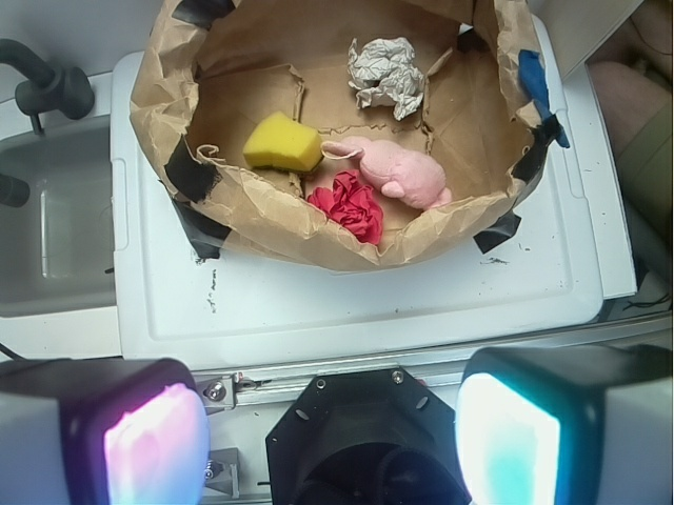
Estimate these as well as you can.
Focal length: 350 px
Q1. What's the depth to the yellow sponge wedge at (281,143)? Use a full sentence.
A1. The distance from the camera to the yellow sponge wedge at (281,143) is 257 mm.

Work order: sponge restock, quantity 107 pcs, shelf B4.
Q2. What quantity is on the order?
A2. 107 pcs

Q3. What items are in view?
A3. There is a yellow sponge, a crumpled white paper wad, a soft plush toy, a crumpled red wad, a brown paper-lined container, a sink and a faucet.

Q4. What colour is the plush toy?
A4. The plush toy is pink.

Q5. What's the camera depth reading for the red wrinkly cloth ball at (350,205)? Use a full sentence.
A5. The z-distance from the camera to the red wrinkly cloth ball at (350,205) is 261 mm.

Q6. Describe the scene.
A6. A brown paper container with dark tape on it sits on a white surface and holds a few small soft or crumpled items. A grey sink with a dark faucet is on the left. Parts of the gripper show along the bottom, with glowing pink and cyan areas on either side.

Q7. Is the brown paper basin at (275,234) nearer to the point the photo was taken from than pixel (634,100)? True or false?
A7. True.

